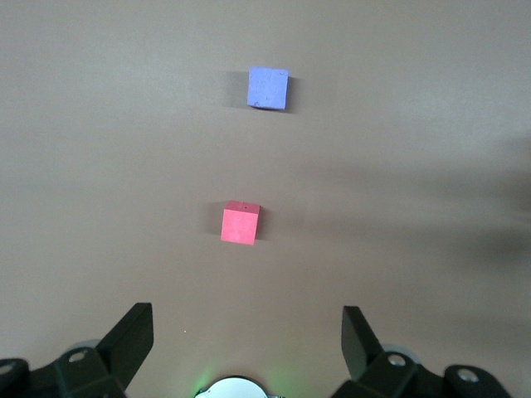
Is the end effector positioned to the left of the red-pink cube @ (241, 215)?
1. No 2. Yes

1

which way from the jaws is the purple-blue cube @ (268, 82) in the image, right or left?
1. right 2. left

1

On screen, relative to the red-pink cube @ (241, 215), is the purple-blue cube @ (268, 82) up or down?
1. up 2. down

1

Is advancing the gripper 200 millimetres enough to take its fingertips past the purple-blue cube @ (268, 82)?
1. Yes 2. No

2

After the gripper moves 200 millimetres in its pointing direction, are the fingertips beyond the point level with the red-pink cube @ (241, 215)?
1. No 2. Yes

1

